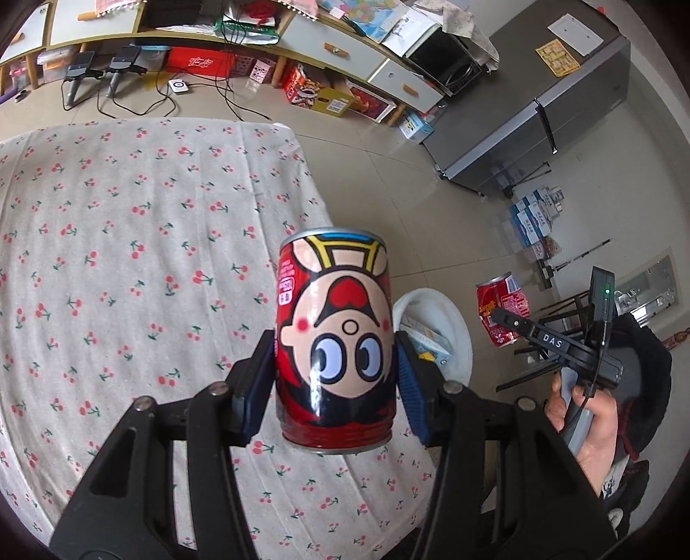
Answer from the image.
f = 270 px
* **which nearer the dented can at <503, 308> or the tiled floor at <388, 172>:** The dented can
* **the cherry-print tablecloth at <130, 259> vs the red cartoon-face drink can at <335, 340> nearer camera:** The red cartoon-face drink can
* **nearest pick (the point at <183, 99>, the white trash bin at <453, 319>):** The white trash bin at <453, 319>
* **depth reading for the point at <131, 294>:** 16.5cm
